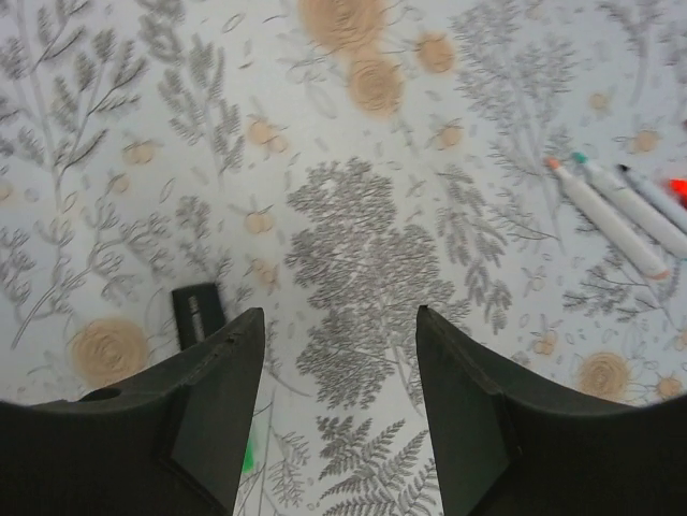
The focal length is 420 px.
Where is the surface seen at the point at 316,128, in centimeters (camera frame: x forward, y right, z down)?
(22.7, -1.5, -7.2)

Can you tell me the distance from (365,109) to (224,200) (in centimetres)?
9.1

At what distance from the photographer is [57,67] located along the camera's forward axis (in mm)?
202

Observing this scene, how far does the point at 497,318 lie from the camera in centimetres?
26.0

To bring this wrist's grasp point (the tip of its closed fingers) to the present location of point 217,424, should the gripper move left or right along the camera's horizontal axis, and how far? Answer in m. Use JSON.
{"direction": "left", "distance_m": 0.027}

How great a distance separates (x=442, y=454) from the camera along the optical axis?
108 mm

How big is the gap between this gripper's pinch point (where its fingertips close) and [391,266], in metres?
0.10

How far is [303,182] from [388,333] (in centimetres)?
10.0

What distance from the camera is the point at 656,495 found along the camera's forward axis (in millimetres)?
40

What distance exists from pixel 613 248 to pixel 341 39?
21.0 centimetres

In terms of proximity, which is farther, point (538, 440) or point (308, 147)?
point (308, 147)

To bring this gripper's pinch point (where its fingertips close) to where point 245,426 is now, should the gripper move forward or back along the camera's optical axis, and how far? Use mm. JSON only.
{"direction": "back", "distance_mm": 29}

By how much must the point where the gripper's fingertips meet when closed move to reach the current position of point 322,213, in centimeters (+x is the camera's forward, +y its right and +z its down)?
(8.4, -1.0, -4.6)

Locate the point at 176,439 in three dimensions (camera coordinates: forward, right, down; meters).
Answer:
(0.072, -0.029, 0.030)

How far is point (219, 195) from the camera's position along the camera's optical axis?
0.730 feet

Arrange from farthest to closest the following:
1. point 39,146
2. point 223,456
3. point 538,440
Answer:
point 39,146 > point 223,456 > point 538,440

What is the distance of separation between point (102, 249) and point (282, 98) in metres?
0.12

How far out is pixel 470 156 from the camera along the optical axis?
244 mm

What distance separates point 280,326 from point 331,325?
29 mm

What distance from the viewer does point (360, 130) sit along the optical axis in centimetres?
23.1

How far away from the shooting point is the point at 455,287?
0.828 ft

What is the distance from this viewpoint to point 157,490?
6.8 centimetres

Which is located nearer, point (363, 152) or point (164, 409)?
point (164, 409)

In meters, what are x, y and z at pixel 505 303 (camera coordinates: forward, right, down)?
(0.260, 0.099, 0.025)

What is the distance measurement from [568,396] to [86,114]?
0.769 ft

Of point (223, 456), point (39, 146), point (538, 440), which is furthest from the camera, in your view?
point (39, 146)

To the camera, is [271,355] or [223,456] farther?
[271,355]
